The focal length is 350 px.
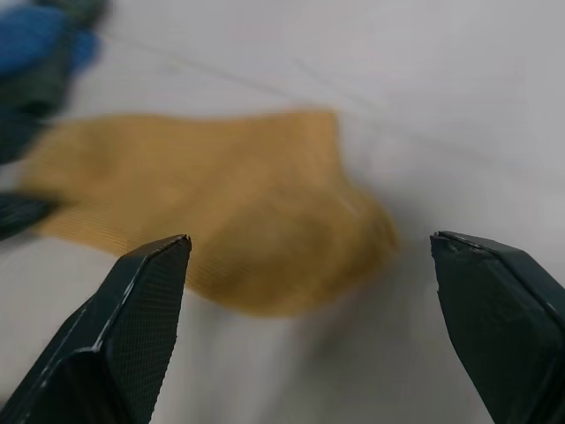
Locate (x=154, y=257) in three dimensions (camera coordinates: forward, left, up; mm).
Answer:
(77, 27, -10)

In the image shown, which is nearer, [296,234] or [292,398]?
[292,398]

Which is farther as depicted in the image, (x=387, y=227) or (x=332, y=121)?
(x=332, y=121)

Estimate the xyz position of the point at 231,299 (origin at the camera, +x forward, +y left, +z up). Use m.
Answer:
(0.123, 0.016, -0.031)

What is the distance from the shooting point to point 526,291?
0.064 metres

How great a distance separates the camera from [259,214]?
0.140m

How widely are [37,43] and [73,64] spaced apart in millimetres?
28

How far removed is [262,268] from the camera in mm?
127

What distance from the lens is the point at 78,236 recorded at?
0.506 ft

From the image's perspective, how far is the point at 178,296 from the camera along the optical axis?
0.297ft

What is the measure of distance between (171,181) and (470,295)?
5.18 inches

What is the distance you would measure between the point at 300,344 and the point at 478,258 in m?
0.062

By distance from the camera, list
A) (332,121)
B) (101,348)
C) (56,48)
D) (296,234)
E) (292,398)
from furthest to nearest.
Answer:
1. (56,48)
2. (332,121)
3. (296,234)
4. (292,398)
5. (101,348)

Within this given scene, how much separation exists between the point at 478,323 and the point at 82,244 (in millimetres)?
151

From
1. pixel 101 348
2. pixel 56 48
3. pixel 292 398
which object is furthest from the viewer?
pixel 56 48

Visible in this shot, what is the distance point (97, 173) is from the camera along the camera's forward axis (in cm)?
17.4

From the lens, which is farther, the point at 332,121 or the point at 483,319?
the point at 332,121

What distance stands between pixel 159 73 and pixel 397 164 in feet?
0.556

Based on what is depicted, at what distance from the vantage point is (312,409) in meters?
0.101

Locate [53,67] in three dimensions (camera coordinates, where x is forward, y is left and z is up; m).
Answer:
(0.222, 0.145, 0.094)

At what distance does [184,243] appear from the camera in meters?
0.098

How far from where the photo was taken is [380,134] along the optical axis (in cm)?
16.4

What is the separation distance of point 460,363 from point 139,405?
0.255 feet
